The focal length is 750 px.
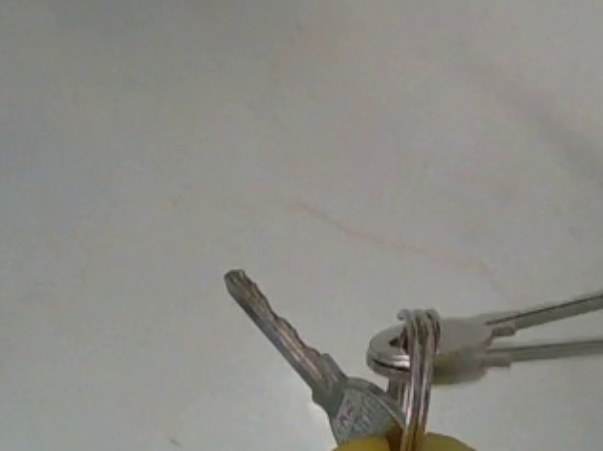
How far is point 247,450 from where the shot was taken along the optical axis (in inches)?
7.34

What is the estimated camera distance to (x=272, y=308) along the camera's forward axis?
187mm

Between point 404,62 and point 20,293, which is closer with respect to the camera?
point 404,62

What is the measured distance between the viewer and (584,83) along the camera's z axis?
149 mm

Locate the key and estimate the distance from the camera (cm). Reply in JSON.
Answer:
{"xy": [288, 331], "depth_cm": 18.2}

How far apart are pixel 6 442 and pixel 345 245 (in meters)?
0.129

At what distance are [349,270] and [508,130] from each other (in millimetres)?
49

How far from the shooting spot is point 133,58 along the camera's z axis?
0.742ft

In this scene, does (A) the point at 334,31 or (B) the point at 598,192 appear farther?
(A) the point at 334,31

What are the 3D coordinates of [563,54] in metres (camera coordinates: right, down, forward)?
(0.055, -0.036, 0.153)

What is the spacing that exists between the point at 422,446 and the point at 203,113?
0.449 feet

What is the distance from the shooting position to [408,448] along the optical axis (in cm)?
8.9

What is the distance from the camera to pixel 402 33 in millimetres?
175

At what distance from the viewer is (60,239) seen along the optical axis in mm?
234

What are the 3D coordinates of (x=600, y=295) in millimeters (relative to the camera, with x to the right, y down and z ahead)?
(59, 14, 143)

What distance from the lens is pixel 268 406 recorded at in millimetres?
184

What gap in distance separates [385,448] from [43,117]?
0.625ft

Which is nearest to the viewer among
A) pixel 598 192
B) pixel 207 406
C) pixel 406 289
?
pixel 598 192
